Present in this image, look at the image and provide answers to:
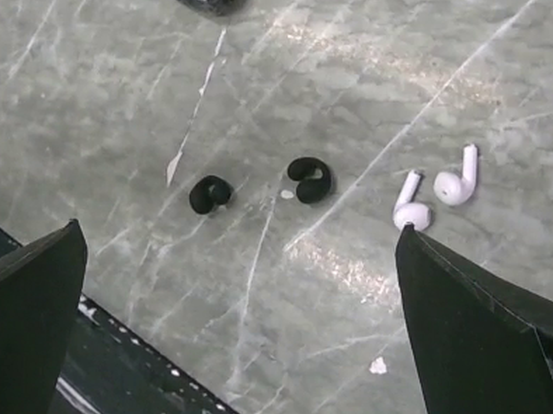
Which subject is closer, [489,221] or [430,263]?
[430,263]

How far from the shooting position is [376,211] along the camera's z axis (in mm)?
300

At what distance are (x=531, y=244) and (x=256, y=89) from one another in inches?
6.92

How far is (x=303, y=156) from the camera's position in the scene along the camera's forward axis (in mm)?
321

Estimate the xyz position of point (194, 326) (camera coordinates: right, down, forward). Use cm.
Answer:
(-5.3, 7.6, 35.6)

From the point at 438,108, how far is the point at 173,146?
0.570 ft

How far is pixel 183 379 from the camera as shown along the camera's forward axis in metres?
0.359

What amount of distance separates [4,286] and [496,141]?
0.774 feet

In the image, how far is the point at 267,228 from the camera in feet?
1.087

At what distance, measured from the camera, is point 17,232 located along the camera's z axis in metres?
0.441

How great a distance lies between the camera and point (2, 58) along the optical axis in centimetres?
45.7

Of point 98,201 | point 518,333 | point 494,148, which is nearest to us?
point 518,333

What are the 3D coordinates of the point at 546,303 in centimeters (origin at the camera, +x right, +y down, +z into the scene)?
(4.6, 1.6, 9.6)

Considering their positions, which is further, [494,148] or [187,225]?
[187,225]

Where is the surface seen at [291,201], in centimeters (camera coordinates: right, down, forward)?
(0.8, -0.4, 32.4)

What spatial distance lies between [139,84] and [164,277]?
0.443 ft

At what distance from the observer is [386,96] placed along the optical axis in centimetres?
29.8

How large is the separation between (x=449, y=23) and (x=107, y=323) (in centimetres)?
29.6

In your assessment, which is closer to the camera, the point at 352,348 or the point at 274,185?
the point at 352,348

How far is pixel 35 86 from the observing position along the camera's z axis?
43.5 cm

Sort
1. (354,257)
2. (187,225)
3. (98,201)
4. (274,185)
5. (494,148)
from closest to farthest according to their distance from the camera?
(494,148)
(354,257)
(274,185)
(187,225)
(98,201)

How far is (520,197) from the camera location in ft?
0.875

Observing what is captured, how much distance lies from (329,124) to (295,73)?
0.038 m
